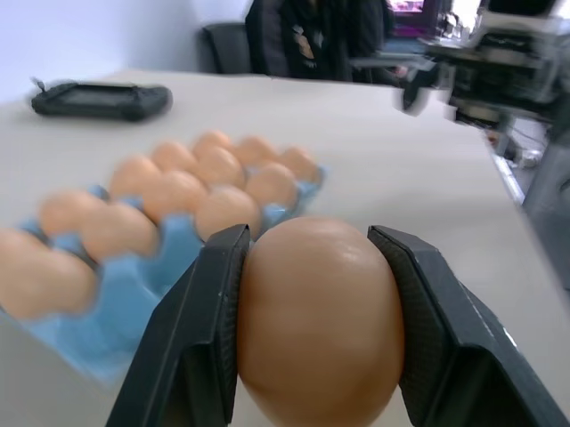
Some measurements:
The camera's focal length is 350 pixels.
Prompt: Does pixel <478, 93> fall at a range of less than 6.6 in from the camera?
Response: no

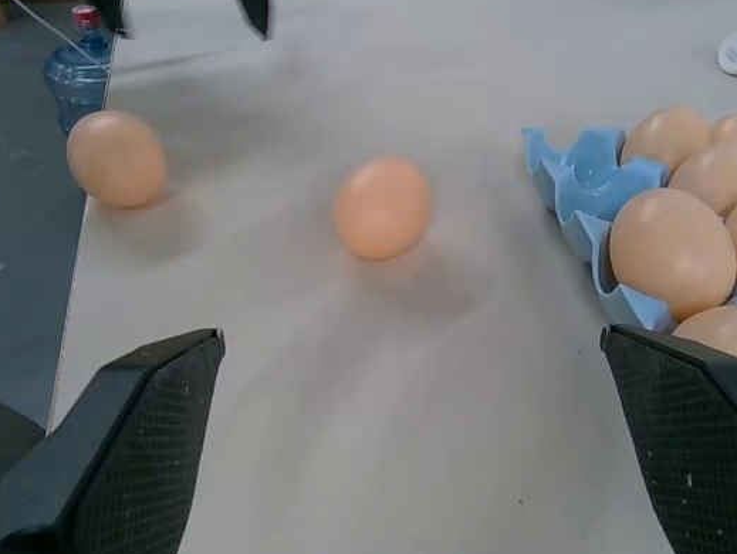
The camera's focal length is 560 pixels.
Prompt: Does pixel <186, 256> fall at a range of less than 4.8 in from the camera?
Response: no

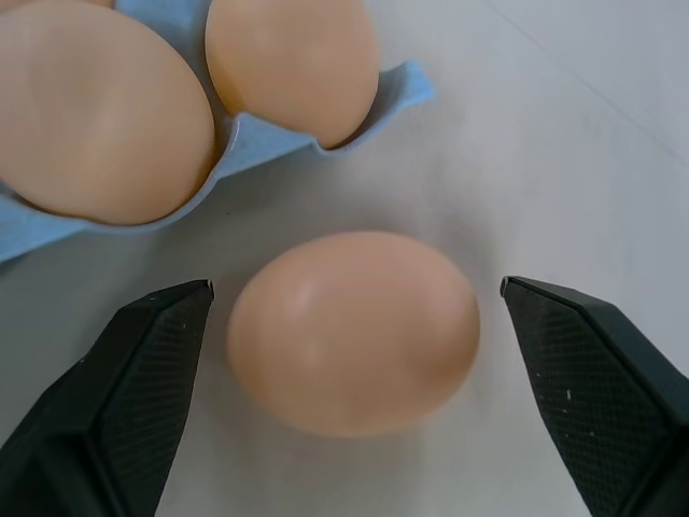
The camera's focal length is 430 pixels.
Prompt: Does pixel <438, 214> fall at a range of less than 8 in from the camera?
Response: yes

